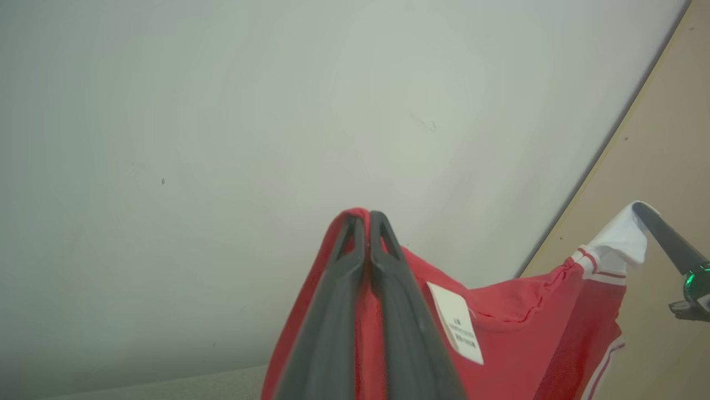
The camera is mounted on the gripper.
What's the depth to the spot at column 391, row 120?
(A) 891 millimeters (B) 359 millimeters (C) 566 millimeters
C
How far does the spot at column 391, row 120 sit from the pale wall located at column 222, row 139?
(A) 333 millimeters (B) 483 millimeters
A
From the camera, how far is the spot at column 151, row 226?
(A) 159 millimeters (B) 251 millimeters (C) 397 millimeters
C
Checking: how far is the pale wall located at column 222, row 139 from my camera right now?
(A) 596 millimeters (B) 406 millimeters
B
